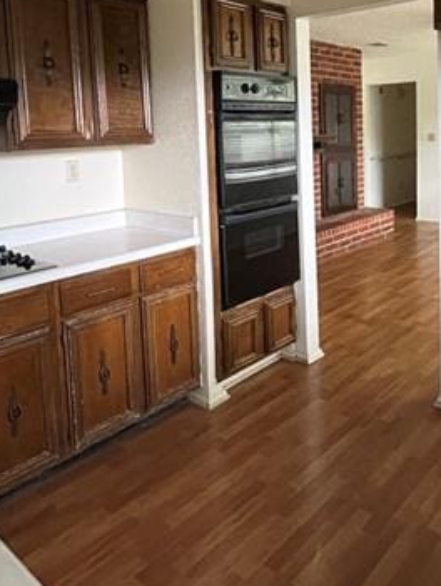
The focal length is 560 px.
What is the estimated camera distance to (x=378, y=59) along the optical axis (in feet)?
23.2

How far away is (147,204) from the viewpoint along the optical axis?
3165 millimetres

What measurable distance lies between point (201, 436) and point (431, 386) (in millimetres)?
1270

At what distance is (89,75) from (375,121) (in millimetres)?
5845

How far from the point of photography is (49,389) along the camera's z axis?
2.55 m

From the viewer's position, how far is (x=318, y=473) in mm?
2539

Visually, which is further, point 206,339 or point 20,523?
point 206,339

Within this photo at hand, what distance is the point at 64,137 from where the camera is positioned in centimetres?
262

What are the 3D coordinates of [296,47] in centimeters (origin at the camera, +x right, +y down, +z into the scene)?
(44, -145, 306)

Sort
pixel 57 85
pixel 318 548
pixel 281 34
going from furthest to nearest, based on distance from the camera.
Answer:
pixel 281 34
pixel 57 85
pixel 318 548

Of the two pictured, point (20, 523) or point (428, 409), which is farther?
point (428, 409)

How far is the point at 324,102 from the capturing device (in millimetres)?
5900

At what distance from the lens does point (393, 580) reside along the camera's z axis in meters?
1.99

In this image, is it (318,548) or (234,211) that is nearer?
(318,548)

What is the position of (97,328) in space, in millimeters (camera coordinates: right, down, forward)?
(-529, 121, 2647)

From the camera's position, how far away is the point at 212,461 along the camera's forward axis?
269cm

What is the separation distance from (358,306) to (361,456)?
6.61ft

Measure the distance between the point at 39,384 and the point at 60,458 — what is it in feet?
1.14

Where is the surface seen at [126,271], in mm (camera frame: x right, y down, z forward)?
(-425, -129, 2694)

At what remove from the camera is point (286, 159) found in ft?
10.4

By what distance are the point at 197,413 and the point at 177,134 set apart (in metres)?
1.45

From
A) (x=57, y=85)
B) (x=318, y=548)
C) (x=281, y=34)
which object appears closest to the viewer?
(x=318, y=548)

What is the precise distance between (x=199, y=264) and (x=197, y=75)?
38.2 inches
